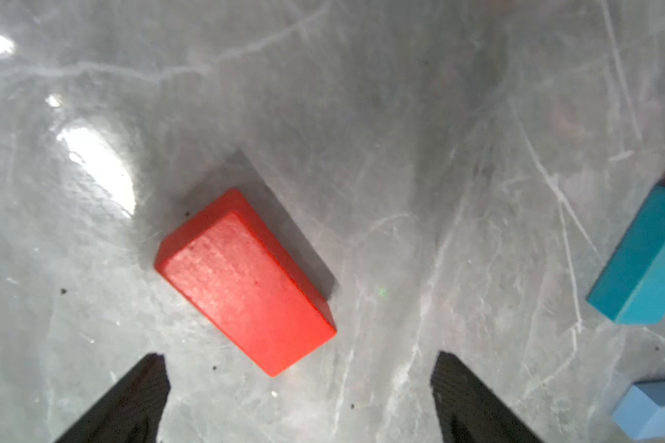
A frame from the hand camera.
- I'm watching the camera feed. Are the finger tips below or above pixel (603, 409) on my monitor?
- above
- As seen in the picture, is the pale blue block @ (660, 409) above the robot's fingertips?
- no
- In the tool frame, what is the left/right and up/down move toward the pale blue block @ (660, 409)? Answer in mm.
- right 205 mm, then down 107 mm
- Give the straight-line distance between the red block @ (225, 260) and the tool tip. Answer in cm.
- roughly 3.8 cm
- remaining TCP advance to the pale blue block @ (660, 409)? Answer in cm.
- roughly 5.2 cm
